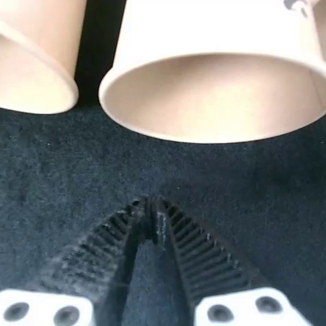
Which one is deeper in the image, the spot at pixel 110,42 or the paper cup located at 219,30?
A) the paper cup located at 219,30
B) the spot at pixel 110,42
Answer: B
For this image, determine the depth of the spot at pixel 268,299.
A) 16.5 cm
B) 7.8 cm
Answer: B
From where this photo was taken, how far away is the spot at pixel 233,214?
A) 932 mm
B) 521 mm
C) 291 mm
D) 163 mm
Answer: D
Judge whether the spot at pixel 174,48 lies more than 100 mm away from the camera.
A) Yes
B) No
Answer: B
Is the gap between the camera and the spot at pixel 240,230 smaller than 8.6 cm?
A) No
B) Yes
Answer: A
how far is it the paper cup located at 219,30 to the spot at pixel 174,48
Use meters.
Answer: 0.013 m
